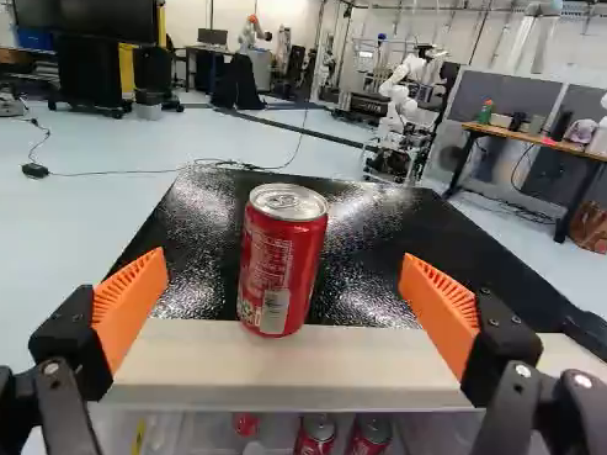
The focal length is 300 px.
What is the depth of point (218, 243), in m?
0.36
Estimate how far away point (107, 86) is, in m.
3.69
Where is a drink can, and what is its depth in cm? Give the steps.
Location: (314, 443)
Endpoints: (295, 440), (330, 449)
Size in pixels = √((330 − 295)² + (449 − 440)²) = 36 px
Actual size ≈ 5.4 cm
Depth = focal length × actual size / size in pixels = 300 × 5.4 / 36 = 45.0 cm
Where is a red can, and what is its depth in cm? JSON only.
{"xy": [283, 231], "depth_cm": 22.9}
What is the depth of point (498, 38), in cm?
622.0
